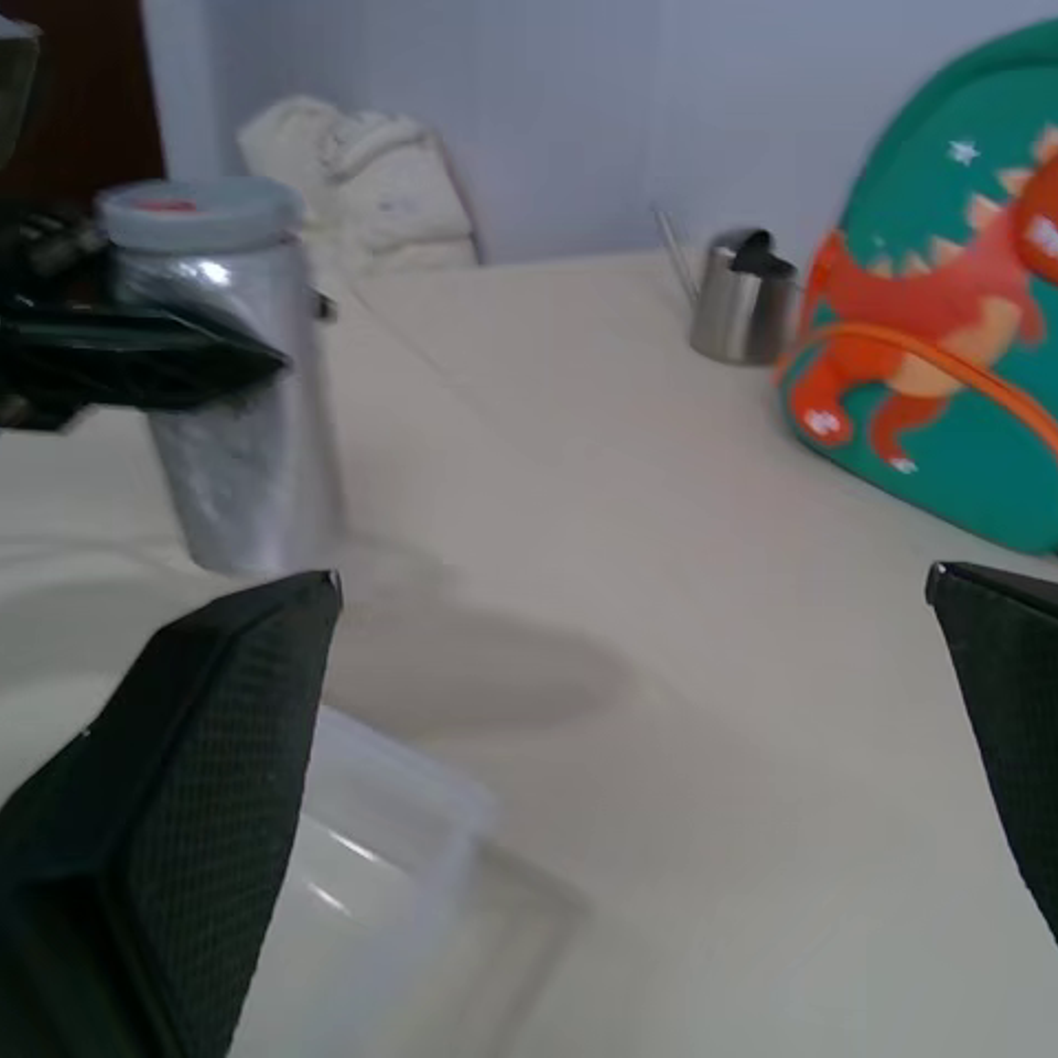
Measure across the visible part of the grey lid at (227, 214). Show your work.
Physical span ≈ 5.2 cm
Edge pixels: (103, 220), (301, 211)
Span in the image = √((301 − 103)² + (220 − 211)²) = 198 px
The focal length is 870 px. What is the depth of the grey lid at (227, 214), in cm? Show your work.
Depth = focal length × physical span ÷ span in the image = 870 × 5.2 ÷ 198 = 22.8 cm
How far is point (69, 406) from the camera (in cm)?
24.1
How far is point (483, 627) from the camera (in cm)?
38.0
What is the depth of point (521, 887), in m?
0.27
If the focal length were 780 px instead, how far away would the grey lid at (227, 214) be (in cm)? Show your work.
Depth = focal length × physical span ÷ span in the image = 780 × 5.2 ÷ 198 = 20.5 cm
